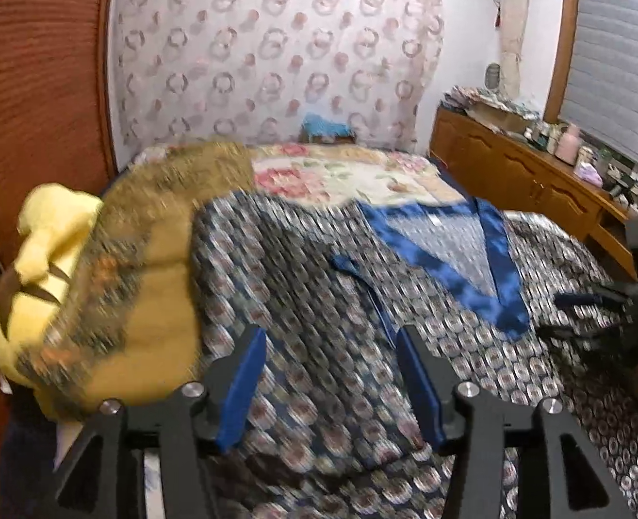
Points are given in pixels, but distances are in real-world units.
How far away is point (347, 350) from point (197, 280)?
0.119 m

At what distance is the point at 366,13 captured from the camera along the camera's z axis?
1.488 m

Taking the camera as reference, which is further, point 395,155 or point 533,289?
point 395,155

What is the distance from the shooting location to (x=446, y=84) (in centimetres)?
189.4

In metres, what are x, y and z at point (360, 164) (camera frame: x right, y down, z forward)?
(0.188, -0.439, 1.322)

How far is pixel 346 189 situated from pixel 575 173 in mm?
1213

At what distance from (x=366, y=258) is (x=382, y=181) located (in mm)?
981

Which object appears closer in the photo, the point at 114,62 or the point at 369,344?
the point at 369,344

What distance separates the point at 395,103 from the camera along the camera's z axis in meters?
1.922

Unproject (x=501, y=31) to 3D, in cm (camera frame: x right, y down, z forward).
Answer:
(134.1, -170.2, 141.2)

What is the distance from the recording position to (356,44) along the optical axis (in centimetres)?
163.3

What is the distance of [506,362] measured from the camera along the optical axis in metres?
0.208

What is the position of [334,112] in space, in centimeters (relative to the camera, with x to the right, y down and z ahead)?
(10.1, -103.3, 192.1)

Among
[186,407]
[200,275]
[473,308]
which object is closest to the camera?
[186,407]

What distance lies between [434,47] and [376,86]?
57.7 cm

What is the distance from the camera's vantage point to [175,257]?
0.222 metres

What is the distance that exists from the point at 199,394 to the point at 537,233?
0.482m

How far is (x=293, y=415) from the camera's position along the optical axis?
0.510 feet

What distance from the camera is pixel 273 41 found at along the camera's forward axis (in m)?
1.547

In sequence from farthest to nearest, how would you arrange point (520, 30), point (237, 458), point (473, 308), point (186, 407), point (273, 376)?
point (520, 30) → point (473, 308) → point (273, 376) → point (237, 458) → point (186, 407)

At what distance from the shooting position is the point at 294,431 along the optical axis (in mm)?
149

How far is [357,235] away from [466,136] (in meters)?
1.906

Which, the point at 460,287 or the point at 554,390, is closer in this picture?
the point at 554,390
